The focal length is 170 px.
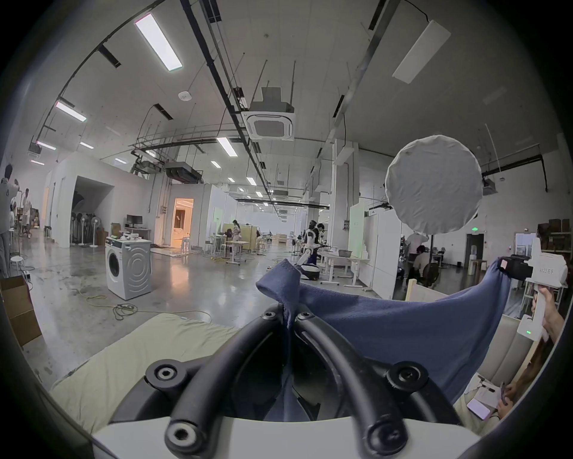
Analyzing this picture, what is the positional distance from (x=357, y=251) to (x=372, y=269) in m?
0.652

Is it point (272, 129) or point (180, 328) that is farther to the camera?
point (272, 129)

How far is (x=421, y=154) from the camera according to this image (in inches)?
32.89

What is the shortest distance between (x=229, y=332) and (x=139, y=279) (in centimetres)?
195.7

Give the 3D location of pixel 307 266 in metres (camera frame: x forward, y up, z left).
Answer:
(4.194, -0.916, -0.527)

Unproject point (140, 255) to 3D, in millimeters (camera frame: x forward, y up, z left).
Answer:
(1830, -360, 2100)

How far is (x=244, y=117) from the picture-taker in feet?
8.734

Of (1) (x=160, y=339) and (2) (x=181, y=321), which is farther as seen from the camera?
(2) (x=181, y=321)

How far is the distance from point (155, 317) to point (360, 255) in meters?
3.931

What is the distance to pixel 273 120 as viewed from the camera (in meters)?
2.737

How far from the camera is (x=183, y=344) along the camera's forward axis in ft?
2.338

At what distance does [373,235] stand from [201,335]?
3.756 m

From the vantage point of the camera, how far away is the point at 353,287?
141.91 inches

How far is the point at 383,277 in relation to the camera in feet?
9.224

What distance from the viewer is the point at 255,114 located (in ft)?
8.404

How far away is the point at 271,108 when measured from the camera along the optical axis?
8.414ft

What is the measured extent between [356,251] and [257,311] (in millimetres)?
2820

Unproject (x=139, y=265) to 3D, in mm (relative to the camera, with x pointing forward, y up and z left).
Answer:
(1805, -506, 2114)

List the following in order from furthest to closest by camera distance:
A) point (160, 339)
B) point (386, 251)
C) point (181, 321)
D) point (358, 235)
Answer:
point (358, 235) > point (386, 251) > point (181, 321) > point (160, 339)

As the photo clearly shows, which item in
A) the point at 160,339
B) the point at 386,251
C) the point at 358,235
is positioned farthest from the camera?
the point at 358,235

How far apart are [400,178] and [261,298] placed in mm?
2612

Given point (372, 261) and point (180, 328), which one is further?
point (372, 261)

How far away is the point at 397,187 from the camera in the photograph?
1099mm
